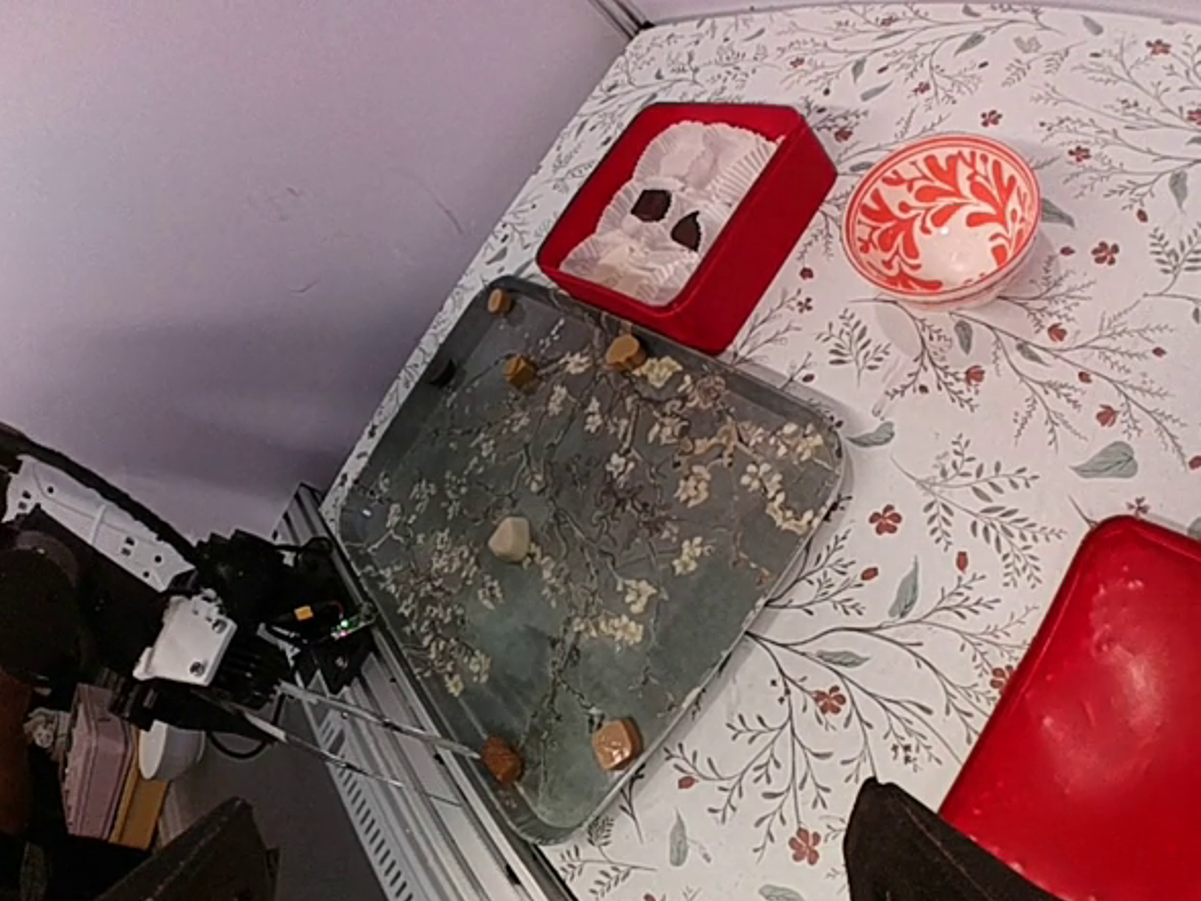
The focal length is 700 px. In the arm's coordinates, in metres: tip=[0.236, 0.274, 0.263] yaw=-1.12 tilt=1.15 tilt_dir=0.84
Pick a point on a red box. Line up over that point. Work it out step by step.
Red box: at (777, 211)
Where the gripper would land: (932, 826)
Error right in the image ≈ 0.015 m (measured parallel to the ground, though from here the point appears left of the landing spot)
Error up in the image ≈ 0.371 m
Image right, in the arm's axes = (cos(yaw), sin(yaw)) = (cos(-1.12), sin(-1.12)) = (0.436, -0.900)
Image up, in the arm's axes = (-sin(yaw), cos(yaw)) = (0.900, 0.436)
Move = error right × image right + error up × image up = 0.015 × (0.436, -0.900) + 0.371 × (0.900, 0.436) = (0.340, 0.148) m
Target = tip + move = (0.236, 0.274) + (0.340, 0.148) = (0.576, 0.422) m
Distance to move = √(0.340² + 0.148²) = 0.371 m
Lined up before the move (within 0.02 m)? 0.371 ≥ 0.02, so no
